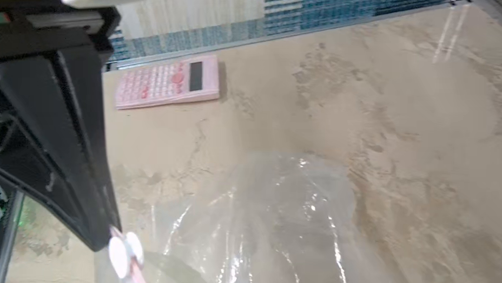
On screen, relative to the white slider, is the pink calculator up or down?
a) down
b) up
b
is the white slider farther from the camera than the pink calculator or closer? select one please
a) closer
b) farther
a
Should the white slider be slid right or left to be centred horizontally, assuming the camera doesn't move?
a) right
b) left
a
